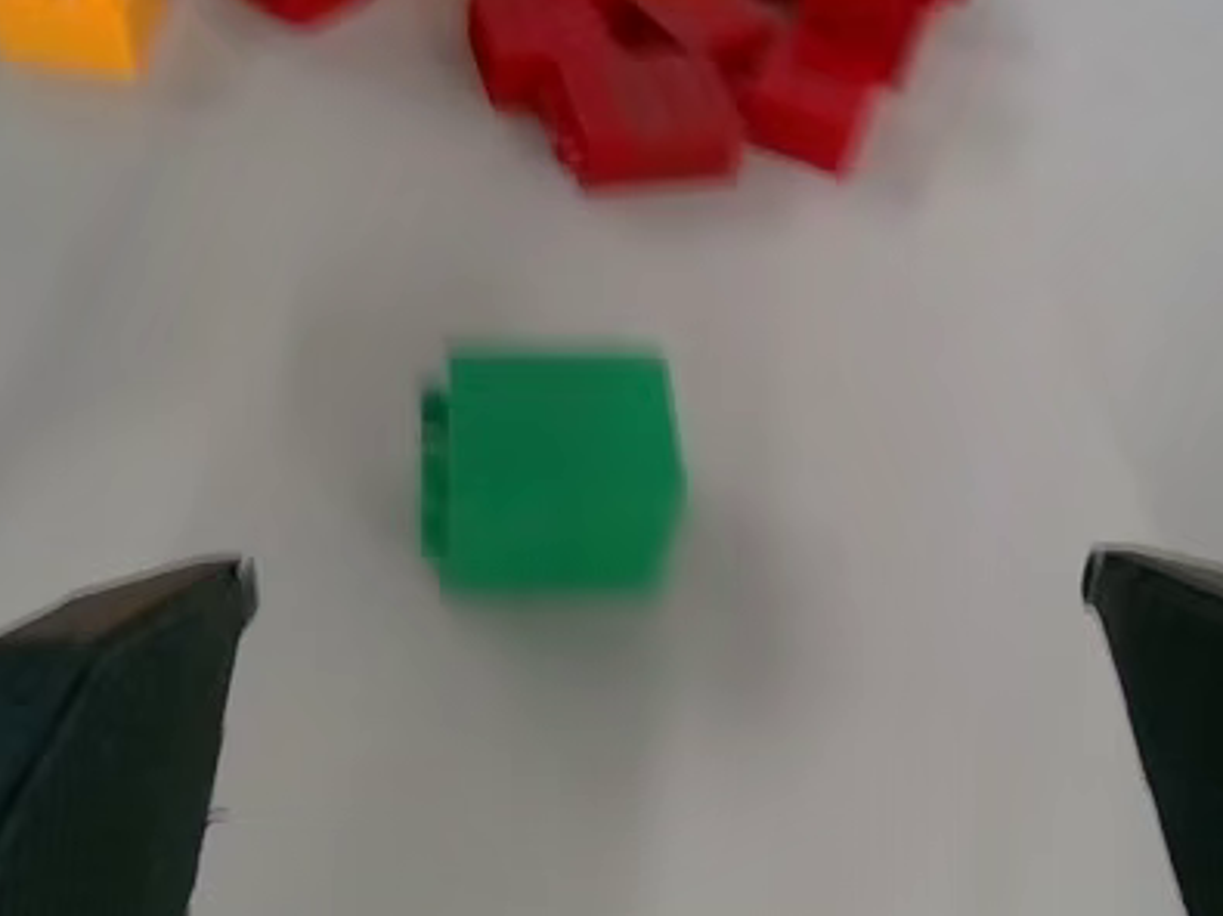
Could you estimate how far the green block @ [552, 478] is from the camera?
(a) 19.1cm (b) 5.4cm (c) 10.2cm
(a)
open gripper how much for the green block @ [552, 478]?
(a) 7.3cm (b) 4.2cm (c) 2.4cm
(b)
